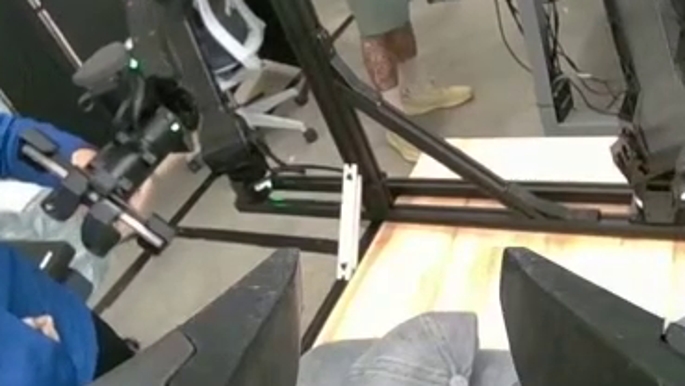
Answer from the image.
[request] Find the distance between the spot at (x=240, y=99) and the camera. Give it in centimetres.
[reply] The spot at (x=240, y=99) sits about 322.4 cm away.
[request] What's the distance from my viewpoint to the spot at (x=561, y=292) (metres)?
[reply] The camera is 0.085 m from the spot at (x=561, y=292).
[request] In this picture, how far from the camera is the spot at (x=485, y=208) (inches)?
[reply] Approximately 31.4 in.
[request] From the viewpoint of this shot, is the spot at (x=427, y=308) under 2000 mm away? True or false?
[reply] true
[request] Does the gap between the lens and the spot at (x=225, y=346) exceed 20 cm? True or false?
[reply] false
